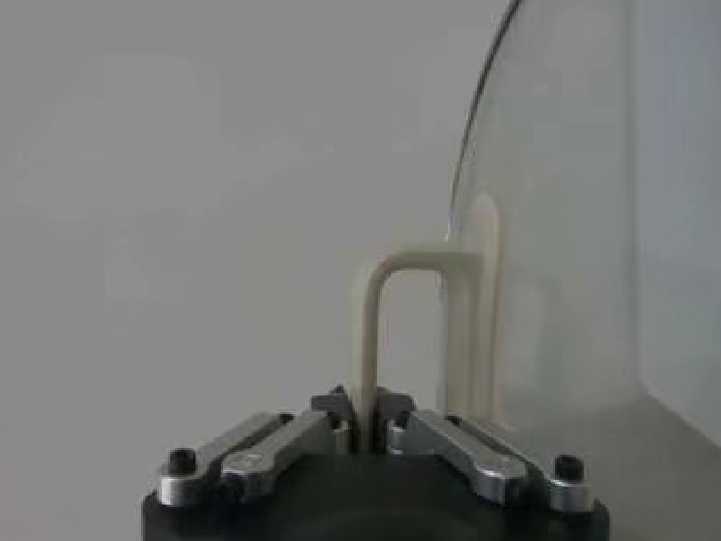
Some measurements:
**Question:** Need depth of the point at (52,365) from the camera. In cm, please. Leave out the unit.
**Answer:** 60.9

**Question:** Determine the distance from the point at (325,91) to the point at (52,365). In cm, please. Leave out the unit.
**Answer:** 40.3

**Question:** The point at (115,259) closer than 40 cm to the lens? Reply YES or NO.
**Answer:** NO.

